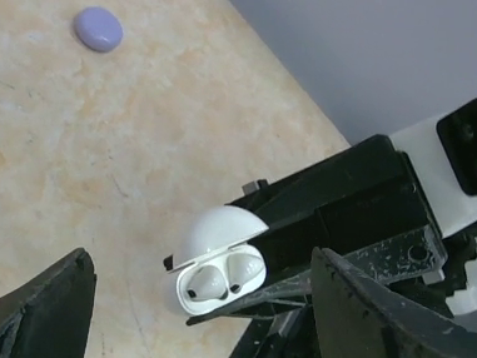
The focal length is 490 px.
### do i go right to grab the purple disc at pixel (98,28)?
No.

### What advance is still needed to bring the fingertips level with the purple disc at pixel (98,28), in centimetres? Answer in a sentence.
Looking down the gripper's axis, the fingertips are behind the purple disc at pixel (98,28) by 37.9 cm.

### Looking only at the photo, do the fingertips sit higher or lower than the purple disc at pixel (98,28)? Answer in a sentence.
The fingertips are lower in the photo.

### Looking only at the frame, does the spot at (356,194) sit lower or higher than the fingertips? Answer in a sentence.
The spot at (356,194) is higher in the frame.

